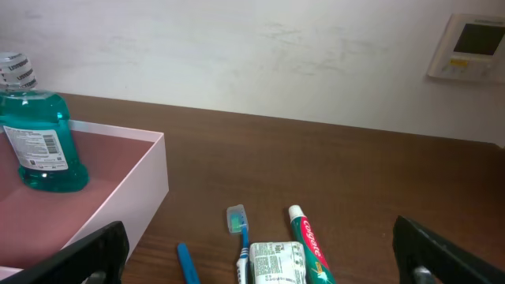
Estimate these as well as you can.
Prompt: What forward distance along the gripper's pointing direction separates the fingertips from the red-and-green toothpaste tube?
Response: 4.1 inches.

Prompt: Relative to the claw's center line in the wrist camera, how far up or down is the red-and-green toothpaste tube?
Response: 6.0 inches down.

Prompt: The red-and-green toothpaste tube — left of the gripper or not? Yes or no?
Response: No.

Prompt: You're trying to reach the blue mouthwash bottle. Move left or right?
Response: Left.

